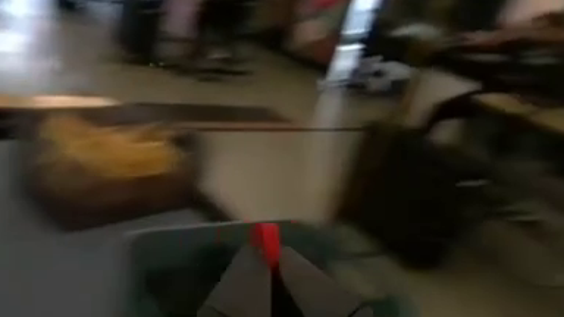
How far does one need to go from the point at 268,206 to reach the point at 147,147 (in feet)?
6.271

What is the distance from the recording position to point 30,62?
3135mm

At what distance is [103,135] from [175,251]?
8.18 inches

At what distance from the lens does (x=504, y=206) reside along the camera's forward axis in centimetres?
266.8

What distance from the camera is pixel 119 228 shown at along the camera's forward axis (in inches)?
18.96

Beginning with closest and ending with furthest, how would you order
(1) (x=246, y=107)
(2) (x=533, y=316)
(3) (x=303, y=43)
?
(2) (x=533, y=316) → (1) (x=246, y=107) → (3) (x=303, y=43)

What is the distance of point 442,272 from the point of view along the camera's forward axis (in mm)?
2366

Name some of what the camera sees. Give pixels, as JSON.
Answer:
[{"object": "red rubber band", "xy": [265, 241]}]

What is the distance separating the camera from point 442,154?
7.720ft

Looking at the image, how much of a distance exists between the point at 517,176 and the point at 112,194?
263.5 centimetres

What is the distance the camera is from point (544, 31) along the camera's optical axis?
9.274ft

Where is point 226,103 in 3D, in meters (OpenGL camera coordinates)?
(-0.431, 0.416, -3.655)

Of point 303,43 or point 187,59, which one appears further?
point 303,43

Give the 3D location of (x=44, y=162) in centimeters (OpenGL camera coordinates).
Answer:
(-23.8, -0.3, -45.5)

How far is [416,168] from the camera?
233.6 cm

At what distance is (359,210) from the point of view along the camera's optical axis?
2470 millimetres

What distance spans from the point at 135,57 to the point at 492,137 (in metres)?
2.744

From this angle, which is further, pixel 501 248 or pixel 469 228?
pixel 501 248
